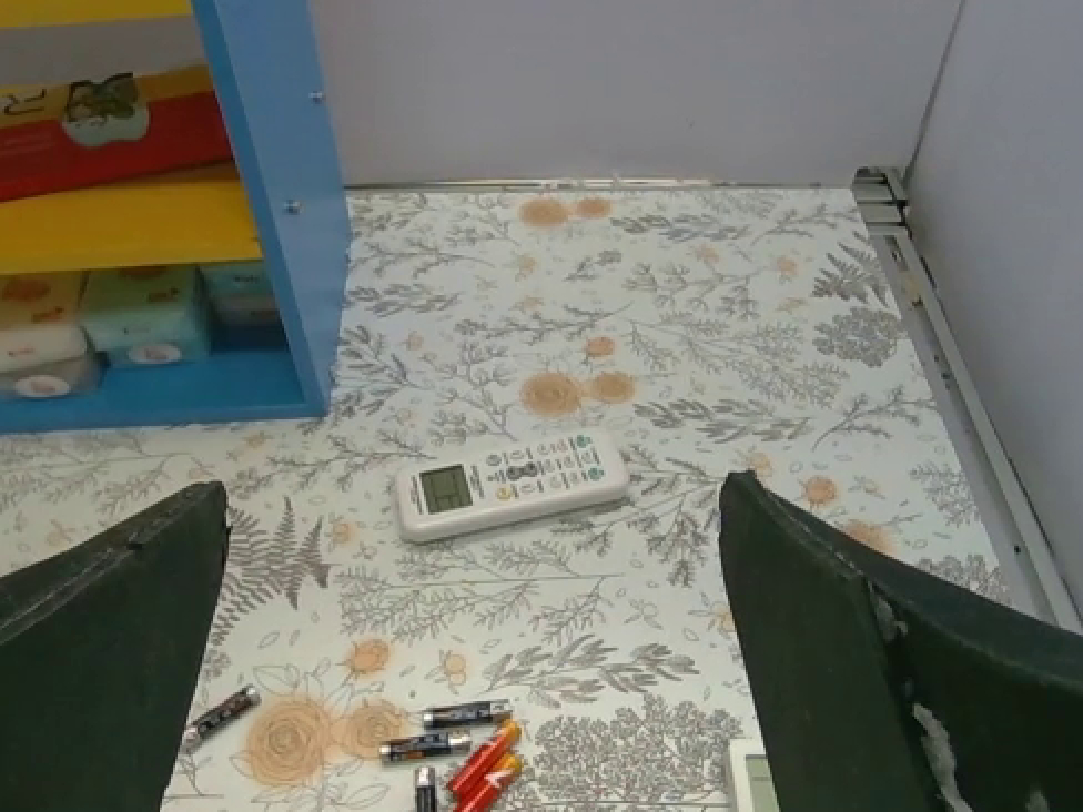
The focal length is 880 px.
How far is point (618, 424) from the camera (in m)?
0.549
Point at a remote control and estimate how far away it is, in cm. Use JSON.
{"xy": [551, 475], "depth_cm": 49.8}
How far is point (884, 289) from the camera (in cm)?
62.3
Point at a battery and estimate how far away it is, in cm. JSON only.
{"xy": [427, 746], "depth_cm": 41.0}
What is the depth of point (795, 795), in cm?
11.4
